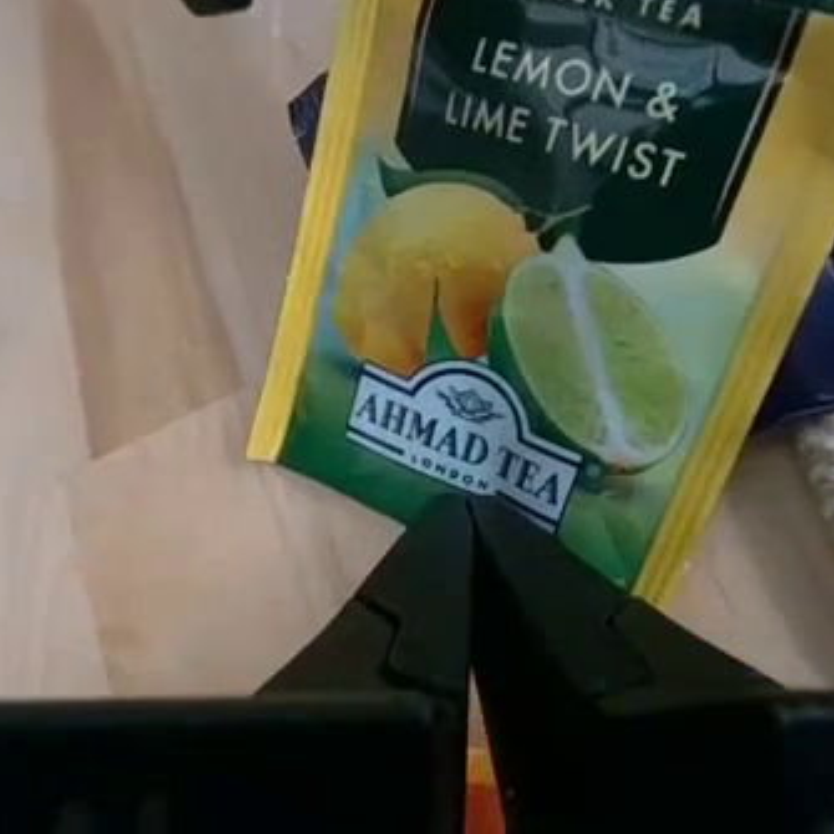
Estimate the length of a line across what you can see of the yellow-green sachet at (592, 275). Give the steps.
Physical size: about 6.4 cm
Endpoints: (305, 212), (793, 320)
Size in the image = sqrt((793 - 305)^2 + (320 - 212)^2) = 500 px
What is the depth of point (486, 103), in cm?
9.7
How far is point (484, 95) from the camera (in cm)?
9.7
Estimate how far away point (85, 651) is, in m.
0.129
